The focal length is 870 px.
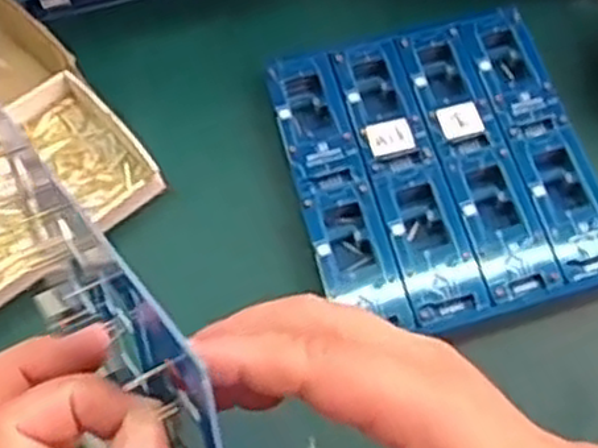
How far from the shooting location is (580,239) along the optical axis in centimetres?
45.0

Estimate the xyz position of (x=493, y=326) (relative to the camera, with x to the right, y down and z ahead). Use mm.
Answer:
(99, 53, 439)

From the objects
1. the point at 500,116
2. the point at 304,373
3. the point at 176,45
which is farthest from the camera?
the point at 176,45

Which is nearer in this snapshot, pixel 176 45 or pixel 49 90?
pixel 49 90

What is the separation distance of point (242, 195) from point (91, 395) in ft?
0.822

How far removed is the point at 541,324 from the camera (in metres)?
0.437

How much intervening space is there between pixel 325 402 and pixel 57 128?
0.334 m

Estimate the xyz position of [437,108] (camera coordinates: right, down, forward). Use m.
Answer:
(0.081, -0.067, 0.497)

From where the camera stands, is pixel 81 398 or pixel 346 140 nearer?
pixel 81 398

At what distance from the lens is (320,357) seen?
0.244m

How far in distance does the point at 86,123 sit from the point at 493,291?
253 millimetres

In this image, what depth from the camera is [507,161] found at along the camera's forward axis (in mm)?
474

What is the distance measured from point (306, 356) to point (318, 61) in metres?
0.304

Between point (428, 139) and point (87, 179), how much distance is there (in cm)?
19.1

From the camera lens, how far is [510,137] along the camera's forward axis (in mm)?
480

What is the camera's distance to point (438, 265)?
0.454m

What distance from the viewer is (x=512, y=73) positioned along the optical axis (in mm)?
503

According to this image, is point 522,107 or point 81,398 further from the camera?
point 522,107

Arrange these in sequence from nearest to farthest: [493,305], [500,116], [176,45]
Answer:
1. [493,305]
2. [500,116]
3. [176,45]

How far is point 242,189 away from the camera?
0.498 metres

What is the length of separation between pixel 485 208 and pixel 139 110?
8.51 inches

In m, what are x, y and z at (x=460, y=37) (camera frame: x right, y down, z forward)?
(0.098, -0.114, 0.515)

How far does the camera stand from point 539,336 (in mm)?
437
